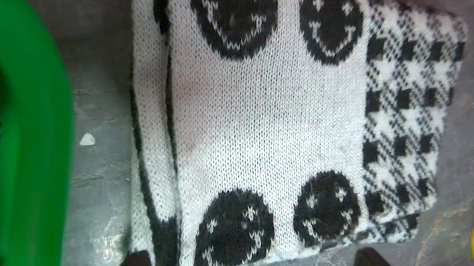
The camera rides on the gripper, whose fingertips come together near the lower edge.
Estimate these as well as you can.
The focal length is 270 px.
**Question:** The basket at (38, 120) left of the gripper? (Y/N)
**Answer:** Y

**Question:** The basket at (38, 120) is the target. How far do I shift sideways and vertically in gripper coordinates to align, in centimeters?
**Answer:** left: 7.6 centimeters, up: 4.2 centimeters

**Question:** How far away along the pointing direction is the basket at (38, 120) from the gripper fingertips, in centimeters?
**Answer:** 2.1 centimeters

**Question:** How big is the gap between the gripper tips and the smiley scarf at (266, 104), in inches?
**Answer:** 4.4 inches

